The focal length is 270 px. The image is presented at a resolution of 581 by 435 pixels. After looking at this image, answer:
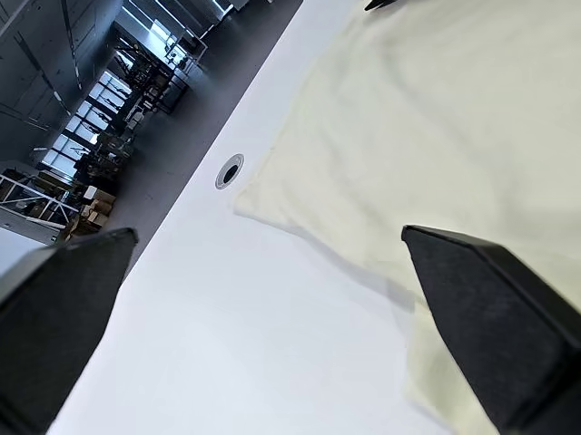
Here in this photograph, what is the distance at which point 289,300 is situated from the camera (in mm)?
237

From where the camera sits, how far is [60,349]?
0.062 m

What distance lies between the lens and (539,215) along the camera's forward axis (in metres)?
0.147

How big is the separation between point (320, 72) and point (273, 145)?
4.93 inches

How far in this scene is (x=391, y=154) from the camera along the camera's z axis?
233 mm

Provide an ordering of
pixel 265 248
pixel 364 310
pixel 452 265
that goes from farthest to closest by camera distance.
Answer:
pixel 265 248 → pixel 364 310 → pixel 452 265

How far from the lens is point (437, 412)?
0.453ft

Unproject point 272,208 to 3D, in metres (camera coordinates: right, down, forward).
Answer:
(-0.019, -0.024, 0.322)

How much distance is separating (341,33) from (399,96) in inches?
8.58

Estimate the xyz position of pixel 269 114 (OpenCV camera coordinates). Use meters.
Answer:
(-0.032, -0.190, 0.456)

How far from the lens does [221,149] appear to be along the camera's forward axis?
52.5 centimetres

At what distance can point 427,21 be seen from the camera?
28.1cm

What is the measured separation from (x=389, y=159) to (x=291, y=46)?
410 millimetres

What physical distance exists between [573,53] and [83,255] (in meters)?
0.282

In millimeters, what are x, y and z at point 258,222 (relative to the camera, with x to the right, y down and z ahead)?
(-37, -8, 329)

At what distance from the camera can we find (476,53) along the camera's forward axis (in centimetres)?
22.3

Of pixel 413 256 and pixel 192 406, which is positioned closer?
pixel 413 256

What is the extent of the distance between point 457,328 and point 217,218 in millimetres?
369

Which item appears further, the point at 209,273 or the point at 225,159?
the point at 225,159

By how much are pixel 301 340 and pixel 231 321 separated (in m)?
0.097

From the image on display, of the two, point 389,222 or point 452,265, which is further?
point 389,222

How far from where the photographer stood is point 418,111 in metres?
0.235

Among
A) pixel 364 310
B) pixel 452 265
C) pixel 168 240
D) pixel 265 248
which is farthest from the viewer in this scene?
pixel 168 240
